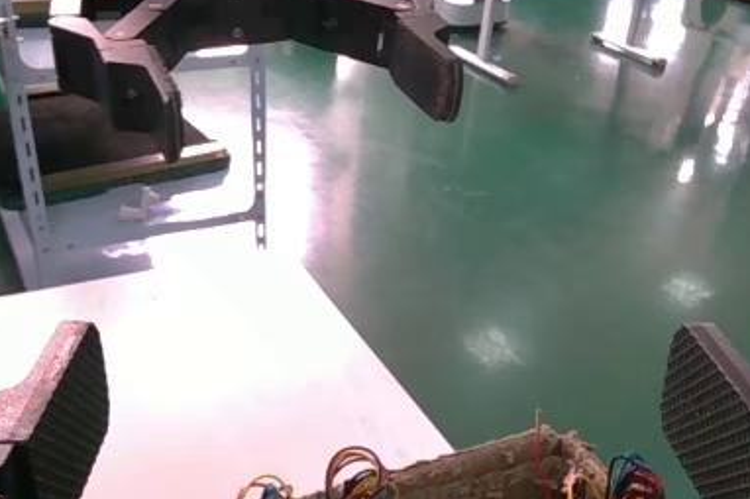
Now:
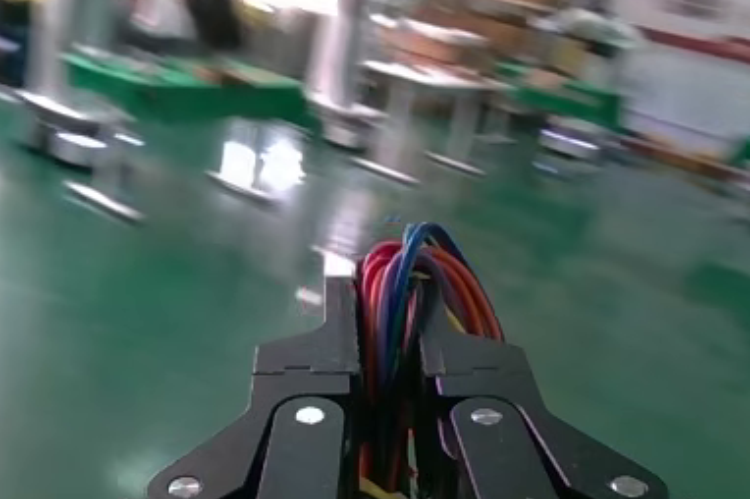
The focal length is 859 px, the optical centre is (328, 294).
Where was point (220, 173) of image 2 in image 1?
[602, 32]
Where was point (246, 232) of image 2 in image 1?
[626, 97]
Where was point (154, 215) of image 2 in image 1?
[528, 77]
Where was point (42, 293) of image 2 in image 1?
[418, 157]
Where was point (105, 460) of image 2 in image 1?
[480, 326]
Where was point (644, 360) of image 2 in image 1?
out of view
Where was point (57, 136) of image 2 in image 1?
out of view
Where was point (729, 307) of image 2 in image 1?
out of view
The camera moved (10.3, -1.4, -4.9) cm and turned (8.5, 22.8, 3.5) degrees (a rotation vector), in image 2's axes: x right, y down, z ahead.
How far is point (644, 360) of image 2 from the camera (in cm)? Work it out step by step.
Match in image 1: out of view, so can't triangulate
Estimated depth ≈ 372.9 cm
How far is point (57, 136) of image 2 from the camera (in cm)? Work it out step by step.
Match in image 1: out of view, so can't triangulate
Estimated depth ≈ 454.9 cm
